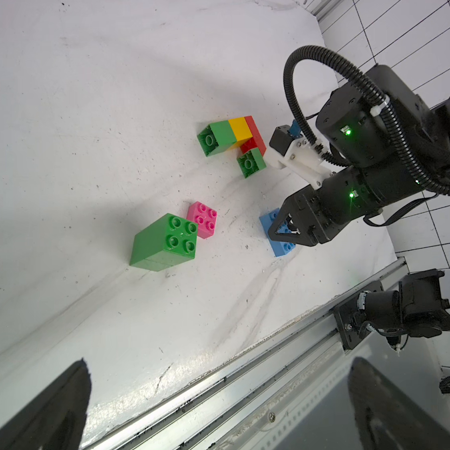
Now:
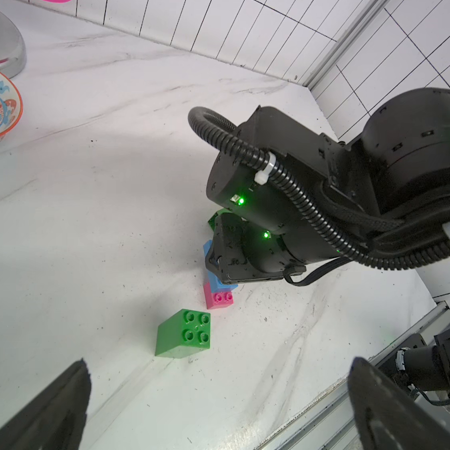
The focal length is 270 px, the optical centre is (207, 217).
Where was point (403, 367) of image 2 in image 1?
[363, 306]
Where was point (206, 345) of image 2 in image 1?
[191, 255]
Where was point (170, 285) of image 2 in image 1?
[150, 196]
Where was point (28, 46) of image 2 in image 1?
out of view
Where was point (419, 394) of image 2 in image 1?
[373, 330]
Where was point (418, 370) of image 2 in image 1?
[375, 310]
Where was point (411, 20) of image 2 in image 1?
out of view
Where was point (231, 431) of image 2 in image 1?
[202, 345]
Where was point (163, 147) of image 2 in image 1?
[153, 39]
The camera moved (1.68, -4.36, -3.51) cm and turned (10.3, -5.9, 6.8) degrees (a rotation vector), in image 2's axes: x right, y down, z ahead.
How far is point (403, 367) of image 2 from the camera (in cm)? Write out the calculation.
In image 1: (363, 306)
Lens distortion: small, but non-square pixels can throw off triangulation
Depth by eye ≈ 46.9 cm
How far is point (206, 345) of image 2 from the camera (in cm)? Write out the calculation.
In image 1: (191, 255)
Lens distortion: small, but non-square pixels can throw off triangulation
Depth by eye ≈ 25.8 cm
